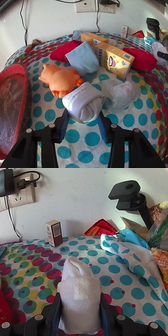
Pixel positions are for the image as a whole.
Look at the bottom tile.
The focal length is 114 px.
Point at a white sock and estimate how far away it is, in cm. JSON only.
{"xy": [80, 300], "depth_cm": 9.3}
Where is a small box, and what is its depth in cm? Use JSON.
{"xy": [54, 232], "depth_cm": 26.1}
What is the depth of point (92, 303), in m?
0.094
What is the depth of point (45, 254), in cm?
26.5
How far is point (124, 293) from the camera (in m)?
0.173
